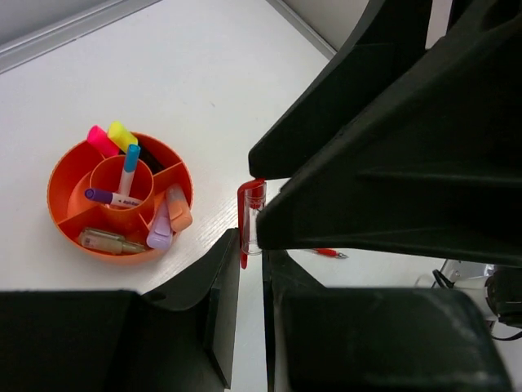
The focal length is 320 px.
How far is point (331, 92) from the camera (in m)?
0.13
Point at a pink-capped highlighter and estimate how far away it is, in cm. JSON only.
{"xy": [99, 139], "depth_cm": 34.2}
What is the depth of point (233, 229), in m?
0.14
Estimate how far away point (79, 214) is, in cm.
33.0
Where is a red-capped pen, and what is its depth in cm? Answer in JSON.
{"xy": [332, 255], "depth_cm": 50.6}
